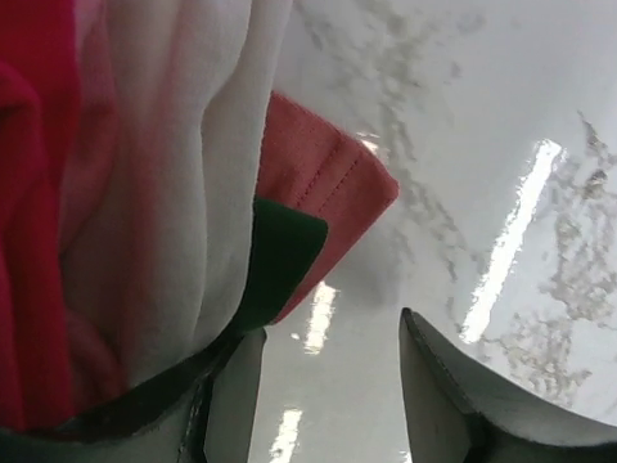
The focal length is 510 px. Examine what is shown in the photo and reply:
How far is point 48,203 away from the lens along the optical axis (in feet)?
0.332

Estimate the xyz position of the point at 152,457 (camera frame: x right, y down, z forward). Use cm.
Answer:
(-2.0, 2.9, 6.4)

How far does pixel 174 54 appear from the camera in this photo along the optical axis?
0.103m

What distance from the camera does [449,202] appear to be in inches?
5.69

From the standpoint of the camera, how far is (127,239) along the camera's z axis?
11.2cm

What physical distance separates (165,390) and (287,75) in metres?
0.077

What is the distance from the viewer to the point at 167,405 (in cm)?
8.1

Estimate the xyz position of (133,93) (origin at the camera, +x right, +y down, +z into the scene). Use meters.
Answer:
(-0.036, -0.028, 0.106)

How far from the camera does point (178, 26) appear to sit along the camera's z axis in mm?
102

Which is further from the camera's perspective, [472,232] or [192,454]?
[472,232]

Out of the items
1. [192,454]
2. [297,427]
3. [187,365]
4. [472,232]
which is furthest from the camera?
[297,427]

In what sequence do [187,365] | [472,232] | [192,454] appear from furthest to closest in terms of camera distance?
[472,232] > [187,365] > [192,454]

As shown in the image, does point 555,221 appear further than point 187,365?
Yes

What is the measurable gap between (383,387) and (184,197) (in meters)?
0.102

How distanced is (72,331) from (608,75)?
15.2cm

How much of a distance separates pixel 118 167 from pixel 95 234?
0.016 metres

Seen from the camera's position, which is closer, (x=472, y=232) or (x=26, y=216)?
(x=26, y=216)

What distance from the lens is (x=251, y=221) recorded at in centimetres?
11.7

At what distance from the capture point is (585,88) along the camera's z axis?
0.137 meters

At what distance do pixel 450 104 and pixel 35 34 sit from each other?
0.309 ft

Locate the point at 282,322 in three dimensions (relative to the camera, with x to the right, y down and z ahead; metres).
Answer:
(-0.008, 0.028, 0.152)

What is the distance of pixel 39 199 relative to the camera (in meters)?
0.099
